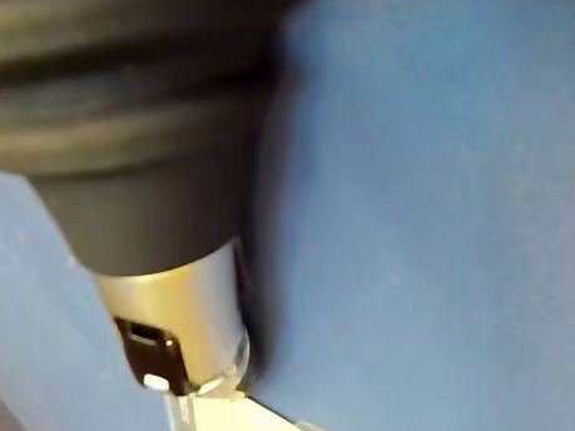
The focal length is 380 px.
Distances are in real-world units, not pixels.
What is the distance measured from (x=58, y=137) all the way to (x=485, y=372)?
0.15 m

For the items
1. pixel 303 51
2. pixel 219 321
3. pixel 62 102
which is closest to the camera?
pixel 62 102

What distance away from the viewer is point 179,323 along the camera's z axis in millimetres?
100

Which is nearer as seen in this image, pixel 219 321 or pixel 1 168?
pixel 1 168

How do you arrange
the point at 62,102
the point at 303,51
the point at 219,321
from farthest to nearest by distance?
the point at 219,321
the point at 303,51
the point at 62,102

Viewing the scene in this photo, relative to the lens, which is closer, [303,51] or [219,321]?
[303,51]

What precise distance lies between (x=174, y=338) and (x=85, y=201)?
0.04 meters

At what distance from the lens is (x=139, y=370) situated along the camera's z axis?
10.9 centimetres

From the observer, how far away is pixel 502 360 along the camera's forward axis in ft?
0.44

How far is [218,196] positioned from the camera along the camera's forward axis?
0.08m

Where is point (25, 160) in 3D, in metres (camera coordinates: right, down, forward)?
(-0.051, -0.011, 0.073)

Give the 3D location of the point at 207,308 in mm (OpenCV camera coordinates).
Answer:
(-21, 25, 102)

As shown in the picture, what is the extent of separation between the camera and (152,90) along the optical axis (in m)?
0.06

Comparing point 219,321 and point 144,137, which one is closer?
point 144,137

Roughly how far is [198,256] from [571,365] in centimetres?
12.6

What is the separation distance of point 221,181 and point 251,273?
8.5cm

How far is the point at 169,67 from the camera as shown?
0.198 ft

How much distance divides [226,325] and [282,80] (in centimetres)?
7.1

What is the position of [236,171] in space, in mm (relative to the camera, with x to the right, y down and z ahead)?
(-12, -10, 85)

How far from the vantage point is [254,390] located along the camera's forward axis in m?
0.17

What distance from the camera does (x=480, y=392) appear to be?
5.63 inches

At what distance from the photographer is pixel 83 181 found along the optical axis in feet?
0.24
